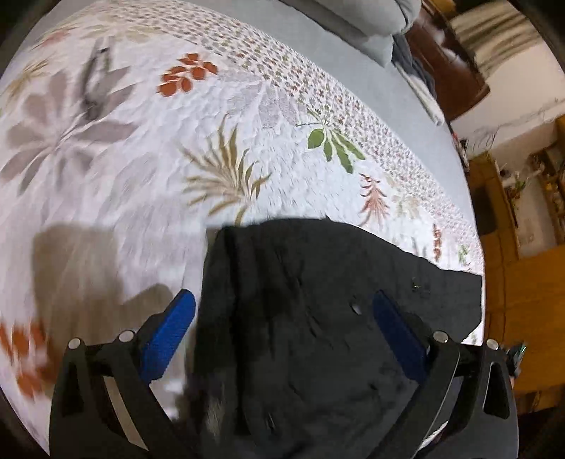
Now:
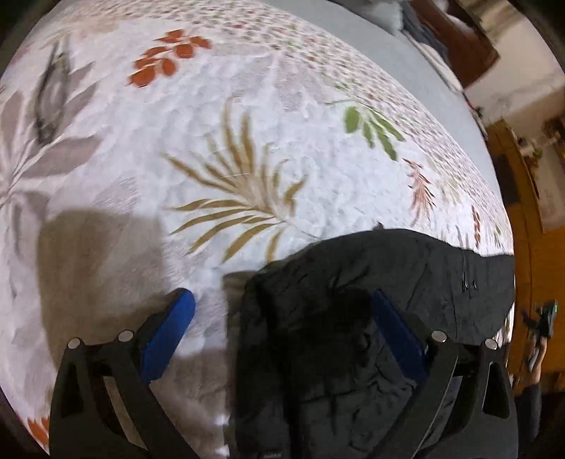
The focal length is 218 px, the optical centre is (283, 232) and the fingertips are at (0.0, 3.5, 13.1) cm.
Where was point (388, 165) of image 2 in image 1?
[342, 175]
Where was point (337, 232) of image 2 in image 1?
[289, 215]
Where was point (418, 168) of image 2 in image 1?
[375, 183]
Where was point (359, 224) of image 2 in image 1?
[308, 213]
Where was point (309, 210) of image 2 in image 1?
[269, 196]
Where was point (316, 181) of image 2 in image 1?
[277, 178]
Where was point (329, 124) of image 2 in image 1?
[296, 140]
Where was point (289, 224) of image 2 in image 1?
[253, 203]
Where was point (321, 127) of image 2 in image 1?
[289, 142]
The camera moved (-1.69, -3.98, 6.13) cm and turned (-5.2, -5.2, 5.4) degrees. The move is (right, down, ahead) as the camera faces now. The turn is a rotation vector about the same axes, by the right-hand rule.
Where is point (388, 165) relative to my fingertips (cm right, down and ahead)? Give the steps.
Match in image 1: (342, 175)
Lens distortion: too large to triangulate
Depth ≈ 21.8 cm
Right of the camera ≈ 11.9 cm
Down from the camera ≈ -7.6 cm
Offset = (right, down, depth) - fingertips = (11.9, -7.6, 21.8) - (0.0, 3.5, 13.1) = (11.9, -11.1, 8.7) cm
If I closed now, would that point be between the fingertips? no
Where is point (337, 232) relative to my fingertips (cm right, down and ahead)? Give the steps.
Match in image 1: (289, 215)
Lens distortion: small
Corrected for the turn = (289, 215) rotated by (5.2, 5.2, -5.4) degrees = (306, 193)
Shift in y = 193 - 232 = -39 px
Pixels from centre = 193 - 232 = -39 px
Depth = (focal length * move down - pixels from centre * move ahead) / shift = (218 * (-3.98) - (-39) * 6.13) / (-39) = (-867.64 - (-239.07)) / (-39) = -628.57 / (-39) = 16.1 cm
Right of the camera = (x - centre x) * depth / focal length = (337 - 283) * 16.1 / 218 = 4.0 cm
Down from the camera = (y - centre y) * depth / focal length = (232 - 232) * 16.1 / 218 = 0.0 cm
Offset = (right, down, depth) - fingertips = (4.0, 0.0, 16.1) - (0.0, 3.5, 13.1) = (4.0, -3.5, 3.0) cm
If I closed now, would that point be between the fingertips? no
